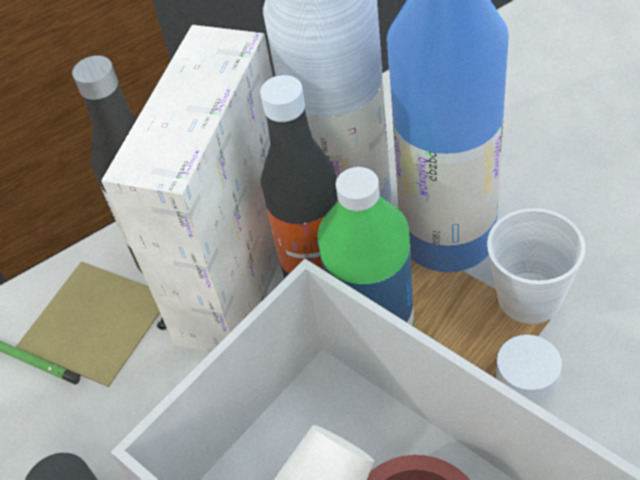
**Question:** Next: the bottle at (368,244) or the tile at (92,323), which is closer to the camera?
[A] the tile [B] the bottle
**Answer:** B

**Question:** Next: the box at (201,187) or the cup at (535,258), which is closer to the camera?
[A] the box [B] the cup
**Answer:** A

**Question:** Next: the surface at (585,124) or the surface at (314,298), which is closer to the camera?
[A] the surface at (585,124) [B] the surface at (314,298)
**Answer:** B

